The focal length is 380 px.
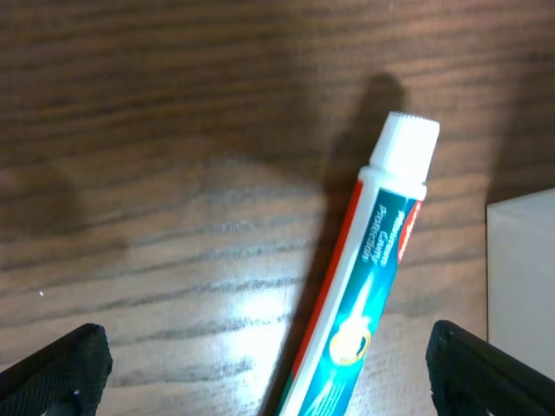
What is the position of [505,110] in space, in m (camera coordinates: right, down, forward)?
(0.085, -0.036, 0.142)

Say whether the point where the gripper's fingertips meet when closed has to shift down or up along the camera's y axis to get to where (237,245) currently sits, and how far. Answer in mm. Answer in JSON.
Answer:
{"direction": "up", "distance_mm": 21}

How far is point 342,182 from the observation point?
134 mm

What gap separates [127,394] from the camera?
0.438ft

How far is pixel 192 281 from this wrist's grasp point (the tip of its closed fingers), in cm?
4.3

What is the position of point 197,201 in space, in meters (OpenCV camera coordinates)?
(-0.027, -0.002, 0.123)

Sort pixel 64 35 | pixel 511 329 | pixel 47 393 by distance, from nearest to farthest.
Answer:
pixel 47 393, pixel 64 35, pixel 511 329

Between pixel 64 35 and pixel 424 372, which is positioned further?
pixel 424 372

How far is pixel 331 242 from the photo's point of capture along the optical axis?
0.14 m

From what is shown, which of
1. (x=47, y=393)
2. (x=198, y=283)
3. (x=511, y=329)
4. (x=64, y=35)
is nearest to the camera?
(x=47, y=393)

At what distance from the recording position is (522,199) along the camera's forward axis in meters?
0.15

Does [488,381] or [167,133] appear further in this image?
[167,133]

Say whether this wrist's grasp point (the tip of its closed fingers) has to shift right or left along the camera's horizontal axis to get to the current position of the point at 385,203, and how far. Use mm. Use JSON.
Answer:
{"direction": "right", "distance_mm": 38}

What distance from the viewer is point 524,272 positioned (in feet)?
0.46

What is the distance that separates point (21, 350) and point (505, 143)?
0.19 meters

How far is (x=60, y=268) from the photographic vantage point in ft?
0.39

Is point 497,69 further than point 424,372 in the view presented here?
No

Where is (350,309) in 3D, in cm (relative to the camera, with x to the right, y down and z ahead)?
(2.4, 3.3, 12.3)

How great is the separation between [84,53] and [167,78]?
2.4 centimetres

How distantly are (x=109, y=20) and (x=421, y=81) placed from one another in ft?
0.34

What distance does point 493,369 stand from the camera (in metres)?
0.07

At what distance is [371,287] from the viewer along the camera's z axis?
122 millimetres

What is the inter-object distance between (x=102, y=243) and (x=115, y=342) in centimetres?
3.7

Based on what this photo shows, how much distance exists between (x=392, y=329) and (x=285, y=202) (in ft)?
0.23

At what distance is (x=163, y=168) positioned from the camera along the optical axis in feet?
0.39

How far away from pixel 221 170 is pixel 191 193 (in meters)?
0.01

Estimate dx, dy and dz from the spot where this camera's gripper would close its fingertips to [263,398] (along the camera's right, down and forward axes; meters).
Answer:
(0.000, 0.041, 0.052)
